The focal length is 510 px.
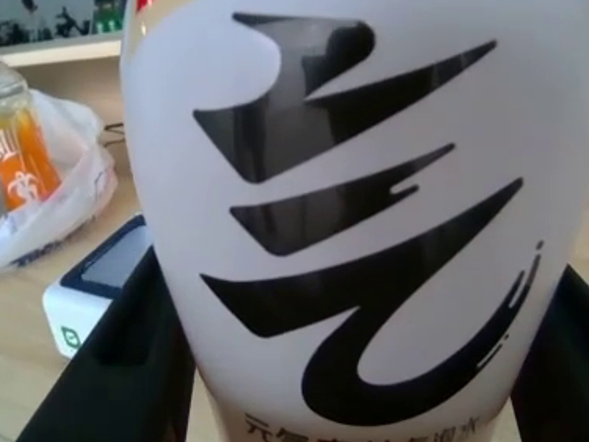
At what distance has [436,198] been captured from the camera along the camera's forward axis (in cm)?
6.1

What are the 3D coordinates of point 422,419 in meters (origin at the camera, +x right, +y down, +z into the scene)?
(0.020, 0.031, 0.078)

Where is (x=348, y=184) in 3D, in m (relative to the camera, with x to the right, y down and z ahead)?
(0.006, -0.004, 0.060)

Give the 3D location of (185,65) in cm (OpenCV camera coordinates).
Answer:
(-1.3, -1.8, 6.1)

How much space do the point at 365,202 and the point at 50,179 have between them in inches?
23.92

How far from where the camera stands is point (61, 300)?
1.190ft

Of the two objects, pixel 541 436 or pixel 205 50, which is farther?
pixel 541 436

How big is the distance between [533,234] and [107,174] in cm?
60.1

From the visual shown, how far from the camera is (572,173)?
0.067m

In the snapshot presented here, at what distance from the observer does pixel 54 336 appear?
1.366 feet

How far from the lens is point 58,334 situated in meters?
0.379

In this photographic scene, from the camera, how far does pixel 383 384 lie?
0.074 meters

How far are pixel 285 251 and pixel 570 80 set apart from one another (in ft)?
0.131

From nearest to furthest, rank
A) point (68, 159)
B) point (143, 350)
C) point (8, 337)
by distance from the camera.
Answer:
point (143, 350) → point (8, 337) → point (68, 159)

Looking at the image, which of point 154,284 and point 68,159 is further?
point 68,159

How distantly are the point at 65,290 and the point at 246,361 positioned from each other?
1.078ft

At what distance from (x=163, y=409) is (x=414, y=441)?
3.9 cm

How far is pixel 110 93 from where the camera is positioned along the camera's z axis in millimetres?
837

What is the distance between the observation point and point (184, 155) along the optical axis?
0.066 metres

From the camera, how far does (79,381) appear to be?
7.6 cm

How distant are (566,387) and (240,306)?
0.052m

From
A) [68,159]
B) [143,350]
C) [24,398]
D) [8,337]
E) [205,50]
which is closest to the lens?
[205,50]

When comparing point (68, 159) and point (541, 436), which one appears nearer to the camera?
point (541, 436)
